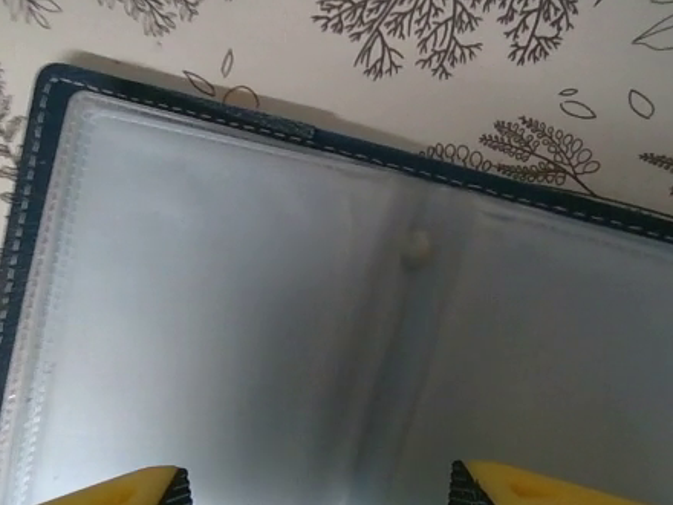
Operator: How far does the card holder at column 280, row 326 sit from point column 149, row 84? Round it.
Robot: 0.05 m
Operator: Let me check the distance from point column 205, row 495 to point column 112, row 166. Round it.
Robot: 0.07 m
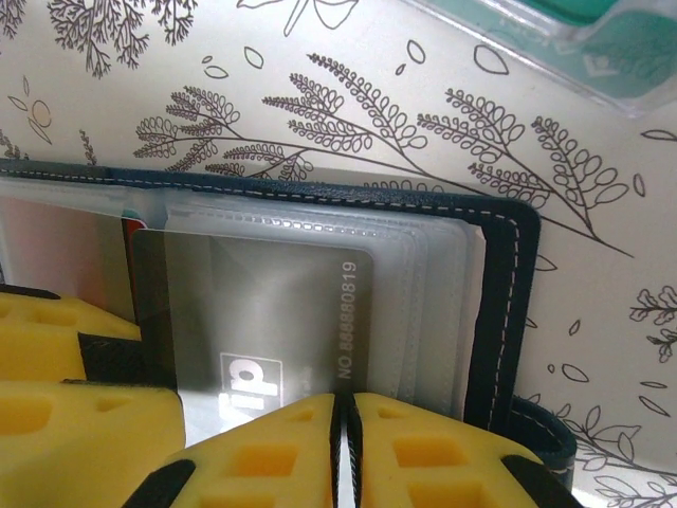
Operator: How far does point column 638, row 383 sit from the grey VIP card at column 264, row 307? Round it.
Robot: 0.07 m
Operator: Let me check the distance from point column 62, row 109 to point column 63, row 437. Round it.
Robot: 0.09 m
